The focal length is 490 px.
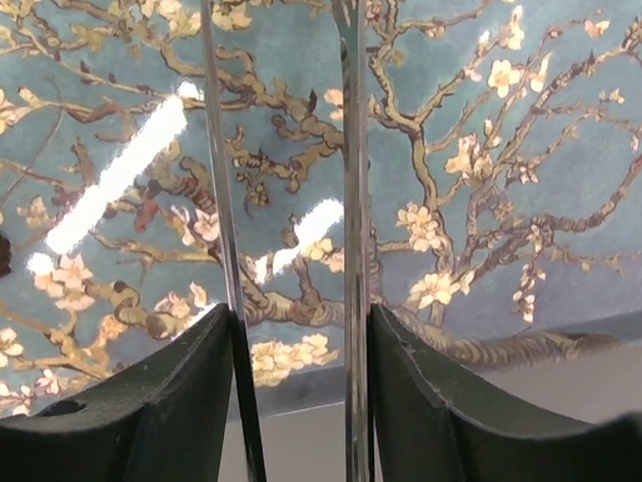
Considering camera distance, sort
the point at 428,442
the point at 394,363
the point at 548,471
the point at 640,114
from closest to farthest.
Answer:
the point at 548,471, the point at 428,442, the point at 394,363, the point at 640,114

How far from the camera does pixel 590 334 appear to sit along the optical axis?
0.876ft

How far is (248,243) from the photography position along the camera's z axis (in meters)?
0.219

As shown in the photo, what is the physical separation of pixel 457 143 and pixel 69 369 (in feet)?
0.672

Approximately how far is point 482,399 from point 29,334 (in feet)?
0.666

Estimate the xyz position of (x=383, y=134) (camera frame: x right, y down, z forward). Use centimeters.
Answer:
(2.8, -4.7, 21.9)

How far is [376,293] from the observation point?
0.781ft

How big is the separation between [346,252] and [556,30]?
0.139 metres

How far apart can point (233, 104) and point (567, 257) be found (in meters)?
0.185

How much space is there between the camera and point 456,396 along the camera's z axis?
3.19 inches

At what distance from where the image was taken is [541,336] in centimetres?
26.4

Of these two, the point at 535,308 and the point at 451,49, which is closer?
the point at 451,49

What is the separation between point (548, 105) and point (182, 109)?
16.8 centimetres

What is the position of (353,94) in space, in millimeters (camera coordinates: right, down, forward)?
(14, -63, 211)

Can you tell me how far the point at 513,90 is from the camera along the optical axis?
0.227 metres

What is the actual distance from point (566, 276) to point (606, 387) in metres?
0.083

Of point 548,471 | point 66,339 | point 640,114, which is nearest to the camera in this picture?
point 548,471

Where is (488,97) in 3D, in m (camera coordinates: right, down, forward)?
(0.076, -0.066, 0.225)

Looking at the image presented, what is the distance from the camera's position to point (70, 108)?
0.627 ft

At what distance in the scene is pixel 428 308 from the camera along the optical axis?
0.808ft

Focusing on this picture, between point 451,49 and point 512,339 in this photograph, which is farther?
point 512,339

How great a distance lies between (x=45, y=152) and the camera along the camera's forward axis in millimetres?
193
